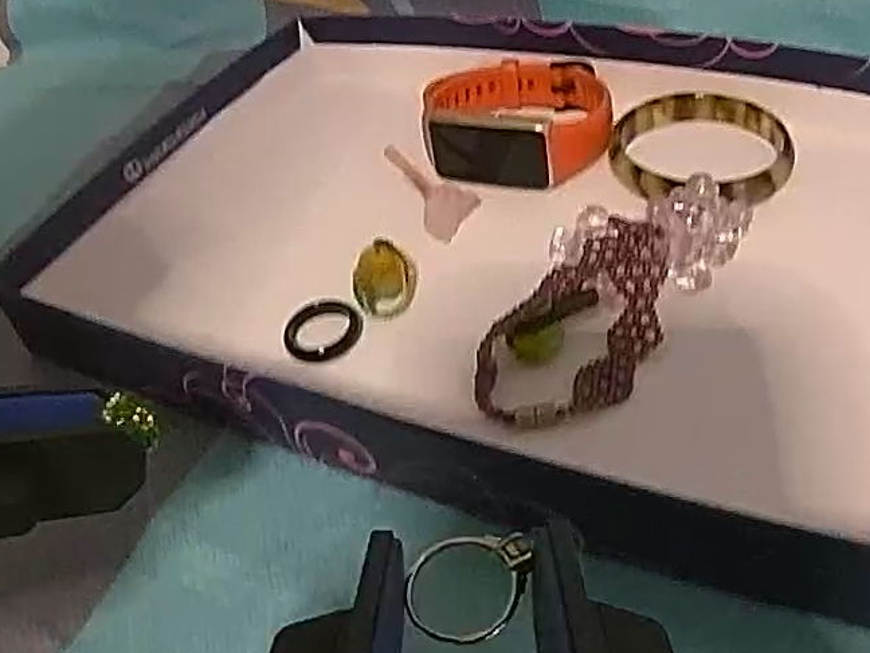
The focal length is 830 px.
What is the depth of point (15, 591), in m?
0.189
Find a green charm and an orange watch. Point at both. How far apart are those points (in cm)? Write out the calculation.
Green charm: pixel (125, 414), depth ≈ 15.6 cm
Orange watch: pixel (521, 122), depth ≈ 25.2 cm
Gap in the image plane ≈ 12.1 cm
Depth gap = 25.2 - 15.6 = 9.6 cm
Total distance = √(gap in the image plane² + depth gap²) = √(12.1² + 9.6²) = 15.4 cm
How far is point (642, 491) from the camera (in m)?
0.145
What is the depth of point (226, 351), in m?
0.237
